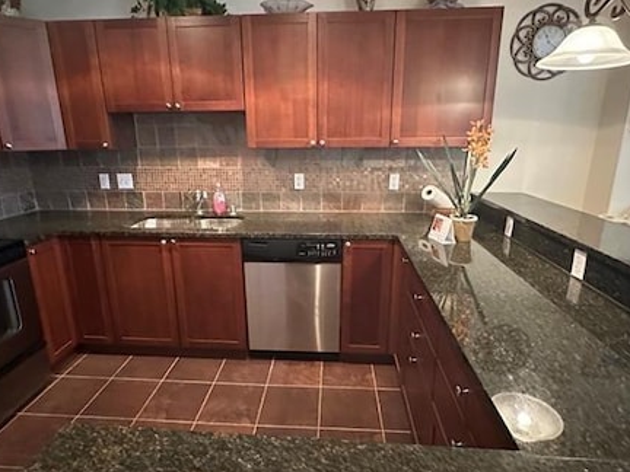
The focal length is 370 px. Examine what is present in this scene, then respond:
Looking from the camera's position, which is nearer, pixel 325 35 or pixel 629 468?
pixel 629 468

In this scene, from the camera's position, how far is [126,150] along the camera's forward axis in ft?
9.24

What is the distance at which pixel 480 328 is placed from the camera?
3.85 ft

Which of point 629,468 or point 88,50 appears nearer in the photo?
point 629,468

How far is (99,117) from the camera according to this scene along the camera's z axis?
247 centimetres

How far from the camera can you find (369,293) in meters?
2.43

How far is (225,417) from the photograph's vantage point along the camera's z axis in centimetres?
208

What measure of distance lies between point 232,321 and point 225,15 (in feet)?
6.54

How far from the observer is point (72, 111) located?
2458 mm

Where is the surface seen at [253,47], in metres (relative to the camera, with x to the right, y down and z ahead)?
(-0.40, -1.19, 2.34)

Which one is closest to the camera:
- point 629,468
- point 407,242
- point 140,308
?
point 629,468

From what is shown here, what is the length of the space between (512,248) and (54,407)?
2.73 m

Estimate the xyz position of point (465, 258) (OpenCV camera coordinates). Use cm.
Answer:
(73, 11, 184)

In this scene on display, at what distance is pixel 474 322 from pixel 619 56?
3.82 ft

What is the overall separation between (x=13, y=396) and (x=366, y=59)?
112 inches

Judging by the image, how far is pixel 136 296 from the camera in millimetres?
2535

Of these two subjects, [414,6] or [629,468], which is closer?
[629,468]

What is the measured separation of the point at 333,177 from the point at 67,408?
223 cm

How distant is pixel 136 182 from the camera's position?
2.88 metres

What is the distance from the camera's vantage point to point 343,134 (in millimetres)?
2471

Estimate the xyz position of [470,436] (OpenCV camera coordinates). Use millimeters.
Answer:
(431, 560, 1063)

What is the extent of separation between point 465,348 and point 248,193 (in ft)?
7.00

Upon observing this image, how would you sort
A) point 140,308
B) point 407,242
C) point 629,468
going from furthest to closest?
point 140,308
point 407,242
point 629,468
